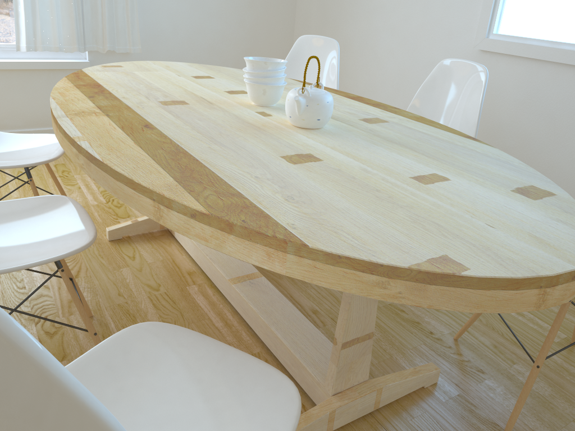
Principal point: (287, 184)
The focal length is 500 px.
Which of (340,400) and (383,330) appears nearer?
(340,400)

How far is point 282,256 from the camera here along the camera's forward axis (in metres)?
0.83

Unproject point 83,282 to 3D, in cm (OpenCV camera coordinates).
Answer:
(-78, 38, 192)

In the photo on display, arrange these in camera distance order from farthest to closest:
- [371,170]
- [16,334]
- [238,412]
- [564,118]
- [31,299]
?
[564,118], [31,299], [371,170], [238,412], [16,334]

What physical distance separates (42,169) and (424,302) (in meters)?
2.76

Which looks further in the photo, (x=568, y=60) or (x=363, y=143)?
(x=568, y=60)

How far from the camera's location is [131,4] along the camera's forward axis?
3.42m

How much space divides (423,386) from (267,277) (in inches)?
30.1

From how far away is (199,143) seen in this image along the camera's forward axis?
127 cm

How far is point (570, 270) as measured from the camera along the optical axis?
0.80 meters

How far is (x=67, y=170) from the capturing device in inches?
118

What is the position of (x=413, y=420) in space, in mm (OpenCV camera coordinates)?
(357, 673, 1414)

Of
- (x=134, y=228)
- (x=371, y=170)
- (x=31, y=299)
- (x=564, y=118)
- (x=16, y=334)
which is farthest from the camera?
(x=564, y=118)

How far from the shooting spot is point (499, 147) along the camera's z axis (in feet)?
9.06

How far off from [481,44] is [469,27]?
0.16 meters

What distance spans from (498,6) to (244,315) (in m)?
2.08

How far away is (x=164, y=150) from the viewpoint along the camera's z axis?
1190 millimetres

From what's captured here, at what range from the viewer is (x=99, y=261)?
6.76 ft

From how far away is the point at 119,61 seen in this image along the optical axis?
141 inches

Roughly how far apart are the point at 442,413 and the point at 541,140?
166cm

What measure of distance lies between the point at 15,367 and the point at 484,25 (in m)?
2.83

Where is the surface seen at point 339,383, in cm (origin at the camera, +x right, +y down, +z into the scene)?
(14, 54, 135)

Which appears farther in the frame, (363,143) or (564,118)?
(564,118)
